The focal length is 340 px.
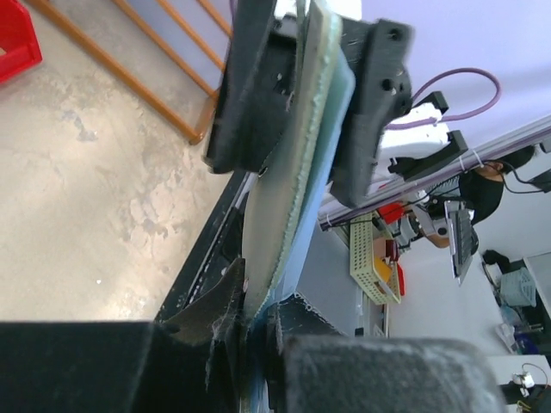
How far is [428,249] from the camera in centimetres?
342.3

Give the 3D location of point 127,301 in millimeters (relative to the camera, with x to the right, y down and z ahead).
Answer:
(-215, 130, 471)

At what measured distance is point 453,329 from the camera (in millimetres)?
2739

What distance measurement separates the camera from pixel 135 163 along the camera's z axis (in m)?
0.572

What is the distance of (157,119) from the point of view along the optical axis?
651mm

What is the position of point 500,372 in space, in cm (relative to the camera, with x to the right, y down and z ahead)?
(153.6, 113.9, 230.3)

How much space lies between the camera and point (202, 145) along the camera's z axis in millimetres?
731

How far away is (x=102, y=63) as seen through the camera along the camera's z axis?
58.6 centimetres

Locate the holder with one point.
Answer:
[298, 172]

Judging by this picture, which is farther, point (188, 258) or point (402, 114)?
point (188, 258)

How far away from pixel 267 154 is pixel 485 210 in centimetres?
167.4

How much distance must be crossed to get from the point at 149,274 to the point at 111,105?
301 millimetres

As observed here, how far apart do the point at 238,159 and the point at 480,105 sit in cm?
76.7

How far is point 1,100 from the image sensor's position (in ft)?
1.433

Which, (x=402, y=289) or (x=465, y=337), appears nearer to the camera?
(x=465, y=337)

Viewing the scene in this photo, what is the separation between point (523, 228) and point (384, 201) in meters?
2.644

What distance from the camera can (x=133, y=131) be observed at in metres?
0.593

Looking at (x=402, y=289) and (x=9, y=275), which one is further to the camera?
(x=402, y=289)
